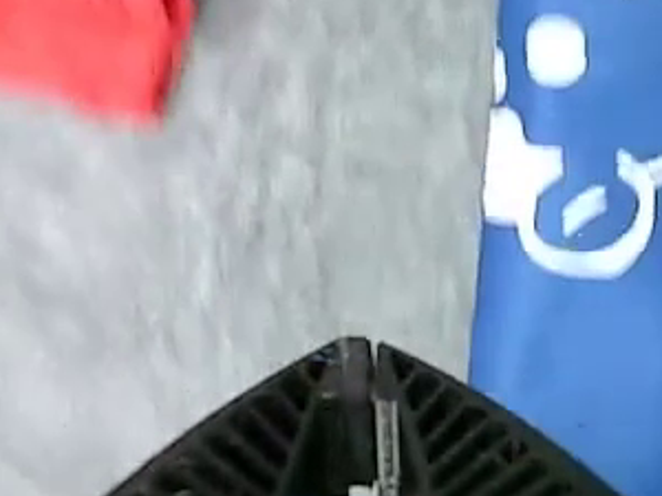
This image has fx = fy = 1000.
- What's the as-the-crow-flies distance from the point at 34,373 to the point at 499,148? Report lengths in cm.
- approx 13 centimeters
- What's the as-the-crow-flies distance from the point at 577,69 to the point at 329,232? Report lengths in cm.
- approx 7 centimeters
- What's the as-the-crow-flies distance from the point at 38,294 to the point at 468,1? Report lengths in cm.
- approx 12 centimeters
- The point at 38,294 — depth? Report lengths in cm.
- It's about 25 centimeters away.
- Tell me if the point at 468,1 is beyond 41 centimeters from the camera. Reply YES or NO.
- NO
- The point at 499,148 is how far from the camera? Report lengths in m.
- Roughly 0.22 meters from the viewpoint.
